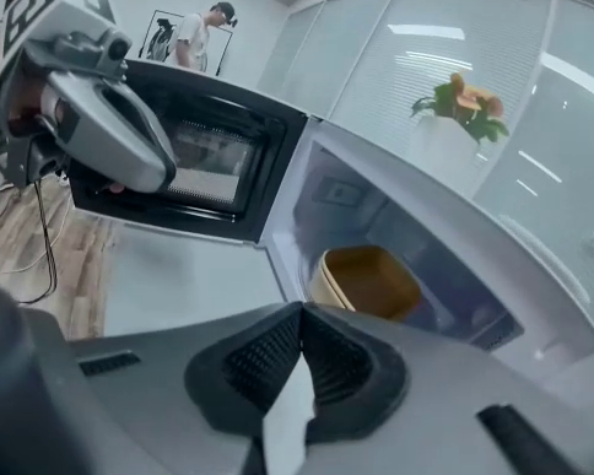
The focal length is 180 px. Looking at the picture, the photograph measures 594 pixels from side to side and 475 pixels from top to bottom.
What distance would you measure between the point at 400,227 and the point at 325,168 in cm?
24.6

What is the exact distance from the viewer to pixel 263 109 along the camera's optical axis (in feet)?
0.63

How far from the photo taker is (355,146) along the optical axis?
163 mm

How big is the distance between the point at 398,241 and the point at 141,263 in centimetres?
50.1

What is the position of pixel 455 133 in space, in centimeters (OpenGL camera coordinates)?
(17.5, 10.9, -14.1)

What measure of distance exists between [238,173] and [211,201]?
0.07 metres

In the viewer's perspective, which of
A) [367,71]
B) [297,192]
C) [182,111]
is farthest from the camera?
[367,71]

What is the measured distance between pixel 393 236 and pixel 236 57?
3.27 m

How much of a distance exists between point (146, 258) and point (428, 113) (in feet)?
1.46

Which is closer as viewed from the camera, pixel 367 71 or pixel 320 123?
pixel 320 123

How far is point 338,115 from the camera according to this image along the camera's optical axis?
3.705 feet

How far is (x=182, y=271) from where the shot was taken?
259 mm

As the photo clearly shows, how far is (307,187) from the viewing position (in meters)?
0.29

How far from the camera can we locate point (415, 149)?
190mm

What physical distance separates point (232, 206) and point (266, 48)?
3332 mm

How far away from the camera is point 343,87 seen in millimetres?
1059

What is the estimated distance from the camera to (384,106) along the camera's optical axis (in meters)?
0.84

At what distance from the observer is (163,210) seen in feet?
0.85

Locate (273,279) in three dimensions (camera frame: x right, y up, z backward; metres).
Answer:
(-0.042, -0.073, -0.322)

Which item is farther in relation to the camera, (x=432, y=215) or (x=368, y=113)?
(x=368, y=113)

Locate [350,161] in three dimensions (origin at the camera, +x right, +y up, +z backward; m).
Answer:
(0.054, 0.076, -0.170)

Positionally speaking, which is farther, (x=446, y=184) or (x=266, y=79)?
(x=266, y=79)

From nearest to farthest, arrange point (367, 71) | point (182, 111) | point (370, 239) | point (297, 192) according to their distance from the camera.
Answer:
point (182, 111) < point (297, 192) < point (370, 239) < point (367, 71)
